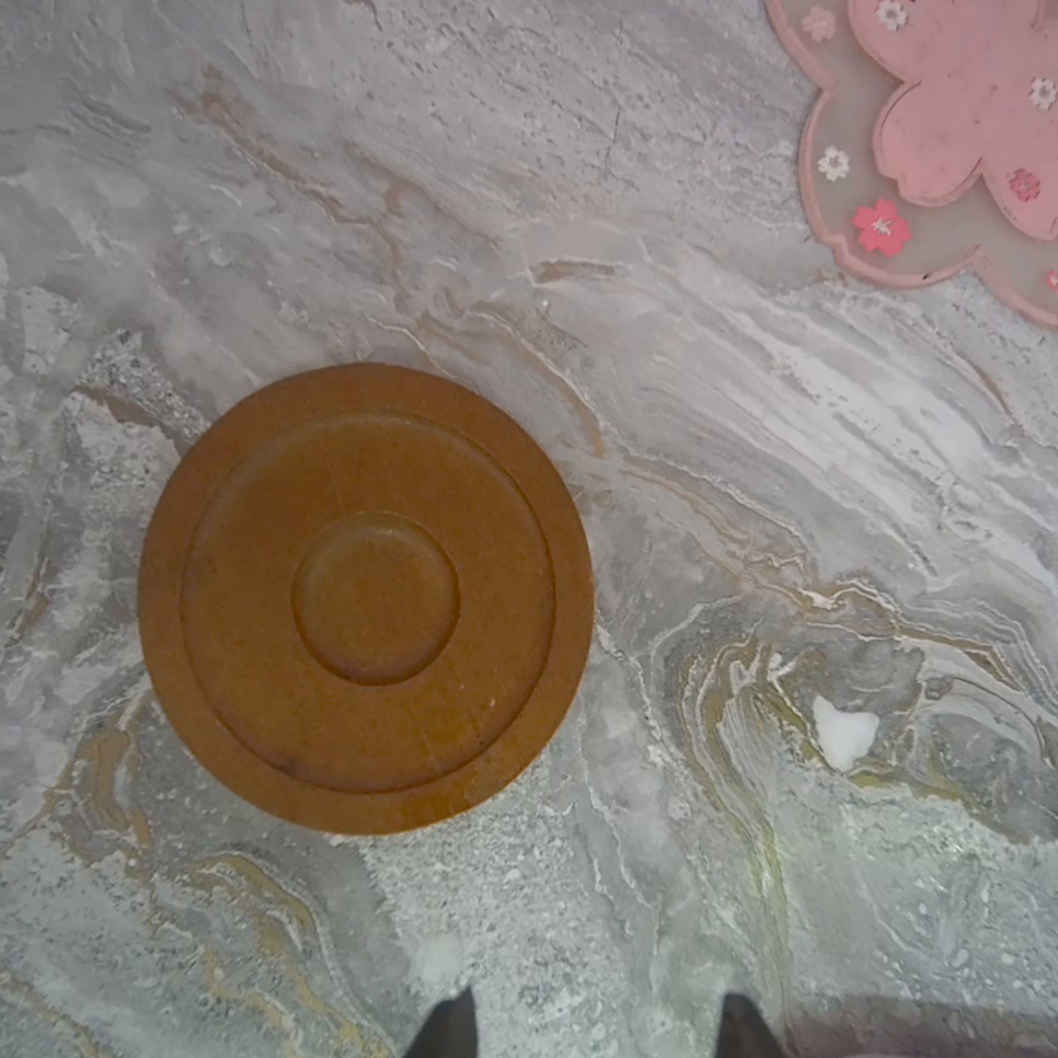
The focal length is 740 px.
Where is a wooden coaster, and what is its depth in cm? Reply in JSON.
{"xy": [367, 550], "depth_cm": 18.9}
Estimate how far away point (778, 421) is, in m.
0.218
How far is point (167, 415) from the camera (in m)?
0.188
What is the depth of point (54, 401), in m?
0.183
